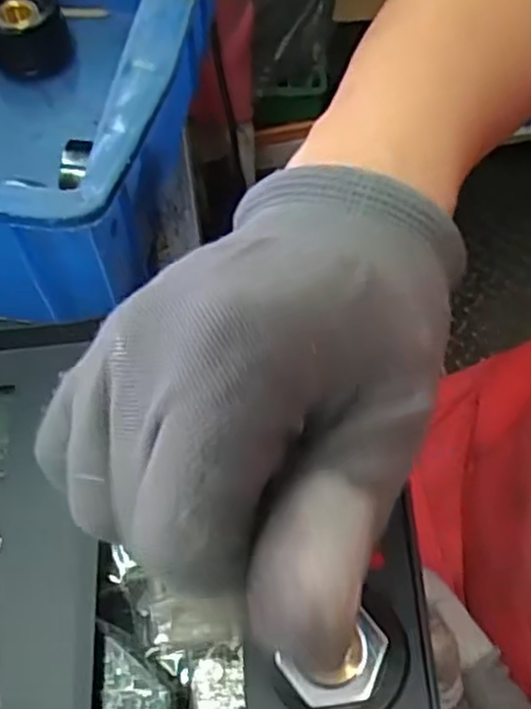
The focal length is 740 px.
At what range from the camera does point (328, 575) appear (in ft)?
0.430

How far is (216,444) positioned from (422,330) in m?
0.057

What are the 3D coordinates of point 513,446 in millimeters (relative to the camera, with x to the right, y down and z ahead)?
(125, 47, 374)

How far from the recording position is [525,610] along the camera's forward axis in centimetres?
33.5

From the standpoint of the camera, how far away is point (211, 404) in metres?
0.135

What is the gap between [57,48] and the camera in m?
0.354

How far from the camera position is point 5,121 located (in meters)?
0.345

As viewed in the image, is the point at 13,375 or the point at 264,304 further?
the point at 13,375

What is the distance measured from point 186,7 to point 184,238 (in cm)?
9.3

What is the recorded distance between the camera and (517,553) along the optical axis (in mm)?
343

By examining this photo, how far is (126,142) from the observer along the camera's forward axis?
0.752 feet

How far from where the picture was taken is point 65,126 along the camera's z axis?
1.144 feet

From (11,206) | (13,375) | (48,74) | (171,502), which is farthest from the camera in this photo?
(48,74)

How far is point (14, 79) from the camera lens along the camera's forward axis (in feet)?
1.171

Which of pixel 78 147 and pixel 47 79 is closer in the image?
pixel 78 147

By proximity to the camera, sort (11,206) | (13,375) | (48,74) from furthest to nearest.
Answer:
(48,74) → (13,375) → (11,206)

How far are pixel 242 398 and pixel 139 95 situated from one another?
140 mm

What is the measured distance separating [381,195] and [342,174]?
0.040ft

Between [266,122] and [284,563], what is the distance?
117.6 centimetres

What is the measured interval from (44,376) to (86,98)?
5.95 inches

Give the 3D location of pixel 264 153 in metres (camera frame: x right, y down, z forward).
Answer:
(-0.004, -0.328, 1.249)

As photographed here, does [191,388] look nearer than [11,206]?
Yes

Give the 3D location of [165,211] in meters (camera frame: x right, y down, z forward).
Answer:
(-0.045, -0.063, 0.336)
